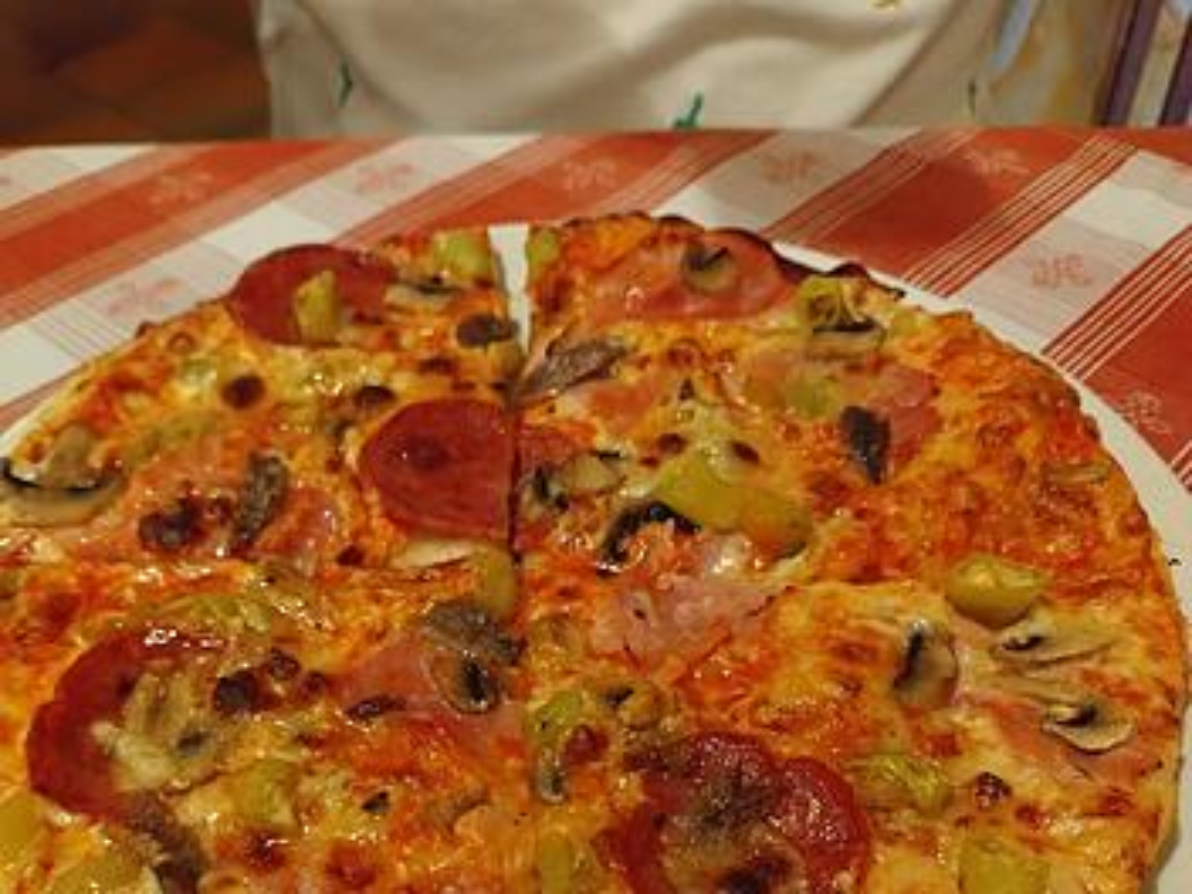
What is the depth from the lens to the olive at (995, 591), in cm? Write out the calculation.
Opposite edges: (945, 590), (1044, 590)
True size across the line of sight ≈ 2.2 cm
Size in the image = 1044 − 945 = 99 px
Focal length ≈ 860 px
Distance = focal length × true size ÷ size in the image = 860 × 2.2 ÷ 99 = 19.1 cm
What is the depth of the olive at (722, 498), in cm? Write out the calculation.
Opposite edges: (661, 471), (808, 540)
True size across the line of sight ≈ 4.1 cm
Size in the image = √((808 − 661)² + (540 − 471)²) = 162 px
Distance = focal length × true size ÷ size in the image = 860 × 4.1 ÷ 162 = 21.8 cm
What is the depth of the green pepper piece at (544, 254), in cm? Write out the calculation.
Opposite edges: (542, 226), (533, 277)
True size across the line of sight ≈ 1.9 cm
Size in the image = √((542 − 533)² + (277 − 226)²) = 52 px
Distance = focal length × true size ÷ size in the image = 860 × 1.9 ÷ 52 = 31.4 cm
